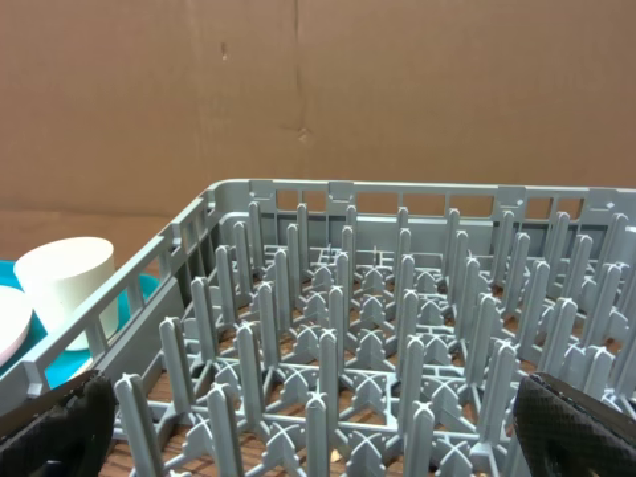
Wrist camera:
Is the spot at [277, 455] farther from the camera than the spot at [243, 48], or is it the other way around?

the spot at [243, 48]

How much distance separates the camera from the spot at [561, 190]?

45.1 centimeters

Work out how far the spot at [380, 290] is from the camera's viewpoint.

44.4 centimeters

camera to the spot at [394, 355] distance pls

37.5 centimeters

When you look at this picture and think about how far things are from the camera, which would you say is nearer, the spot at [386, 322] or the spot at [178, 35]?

the spot at [386, 322]

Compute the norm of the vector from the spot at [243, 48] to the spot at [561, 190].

41.4 centimeters

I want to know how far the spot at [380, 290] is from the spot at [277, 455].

21.0 centimeters

